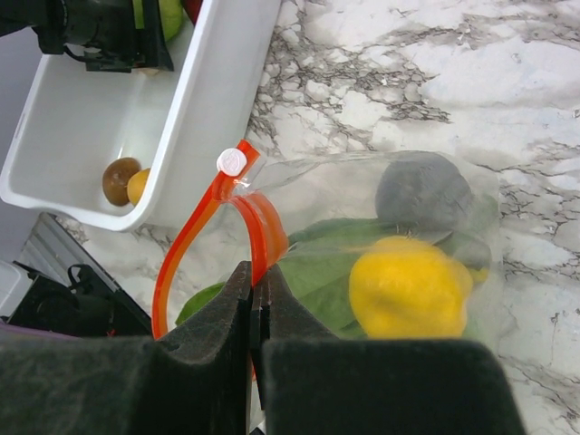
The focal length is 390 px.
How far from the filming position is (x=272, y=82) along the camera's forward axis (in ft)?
1.72

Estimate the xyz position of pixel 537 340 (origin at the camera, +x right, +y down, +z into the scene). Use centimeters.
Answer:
(20.1, 10.0, 32.2)

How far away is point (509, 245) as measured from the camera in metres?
0.35

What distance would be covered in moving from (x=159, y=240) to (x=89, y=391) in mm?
550

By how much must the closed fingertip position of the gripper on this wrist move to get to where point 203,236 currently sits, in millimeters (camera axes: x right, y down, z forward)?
(-103, 6, 367)

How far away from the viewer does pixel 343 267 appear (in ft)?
0.87

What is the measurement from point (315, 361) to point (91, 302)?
57.3 centimetres

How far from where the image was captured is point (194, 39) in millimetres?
392

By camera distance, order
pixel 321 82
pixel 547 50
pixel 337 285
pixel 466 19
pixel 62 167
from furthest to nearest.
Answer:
pixel 62 167 > pixel 321 82 > pixel 466 19 > pixel 547 50 > pixel 337 285

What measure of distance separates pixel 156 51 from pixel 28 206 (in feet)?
0.86

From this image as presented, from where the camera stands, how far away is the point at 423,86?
1.383 ft

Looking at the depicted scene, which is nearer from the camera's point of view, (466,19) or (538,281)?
(538,281)

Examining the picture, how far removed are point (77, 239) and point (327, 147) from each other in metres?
0.46

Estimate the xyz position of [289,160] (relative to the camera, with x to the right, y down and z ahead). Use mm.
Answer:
(-1, -68, 477)

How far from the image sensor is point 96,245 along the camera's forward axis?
621 mm

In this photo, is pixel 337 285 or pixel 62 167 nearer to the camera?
pixel 337 285

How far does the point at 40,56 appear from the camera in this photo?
2.014 ft

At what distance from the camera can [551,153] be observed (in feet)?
1.15

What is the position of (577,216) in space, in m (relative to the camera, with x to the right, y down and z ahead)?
(0.238, -0.001, 0.330)

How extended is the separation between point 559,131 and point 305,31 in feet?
1.05

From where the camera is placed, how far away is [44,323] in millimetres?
459

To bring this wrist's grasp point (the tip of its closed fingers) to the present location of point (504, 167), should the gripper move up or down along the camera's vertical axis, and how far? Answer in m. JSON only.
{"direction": "up", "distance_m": 0.066}

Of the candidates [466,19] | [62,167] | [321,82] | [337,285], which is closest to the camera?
[337,285]

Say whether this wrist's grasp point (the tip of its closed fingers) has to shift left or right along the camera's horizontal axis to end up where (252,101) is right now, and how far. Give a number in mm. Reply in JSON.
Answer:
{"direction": "left", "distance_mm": 38}

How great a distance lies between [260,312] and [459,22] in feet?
1.45

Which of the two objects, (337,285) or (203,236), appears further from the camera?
(203,236)

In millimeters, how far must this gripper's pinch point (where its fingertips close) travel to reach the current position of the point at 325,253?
127
